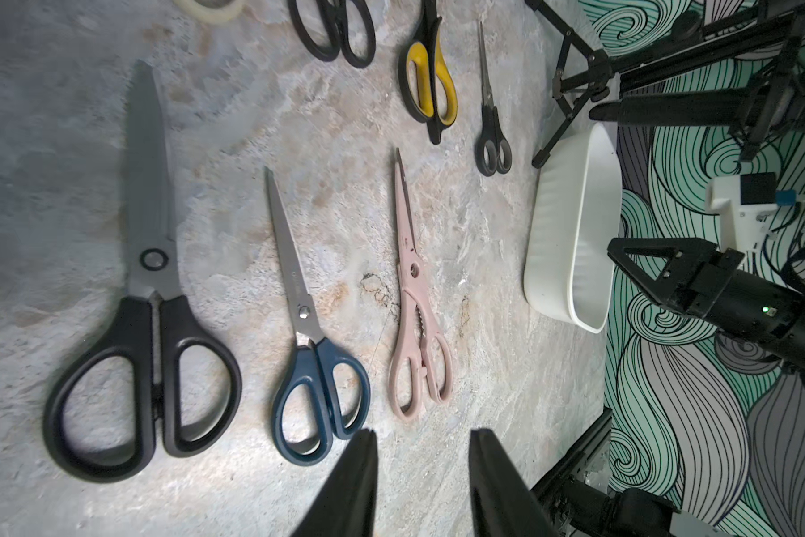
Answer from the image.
(1) If a hook dragged the large black scissors at (150,249) horizontally until it lined up with the picture's centre, would it move right or left?
[a] right
[b] left
Solution: [a]
(2) If a card slides sideways across the lens and the large black scissors at (150,249) is still visible after the blue scissors at (320,355) is hidden, which side did the card come from, right or left?
[a] left
[b] right
Solution: [b]
(3) Trimming the image upward from its lower edge, which of the blue scissors at (320,355) or the large black scissors at (150,249) is the last to be trimmed off?
[a] the large black scissors
[b] the blue scissors
Solution: [a]
(4) After a quarter turn clockwise of the image, which of the large black scissors at (150,249) or the blue scissors at (320,355) lies closer to the right edge?
[a] the blue scissors
[b] the large black scissors
Solution: [b]
(5) With pixel x growing to the right, is the blue scissors at (320,355)'s x-coordinate smaller or larger than the gripper's in the camera image?
[a] smaller
[b] larger
Solution: [a]
